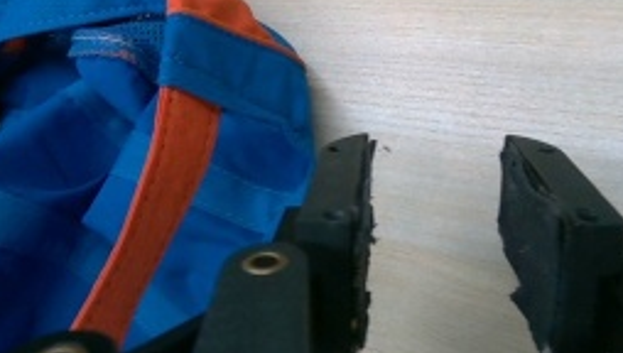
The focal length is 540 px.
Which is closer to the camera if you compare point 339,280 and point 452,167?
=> point 339,280
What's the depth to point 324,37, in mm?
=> 170
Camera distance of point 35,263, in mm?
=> 166
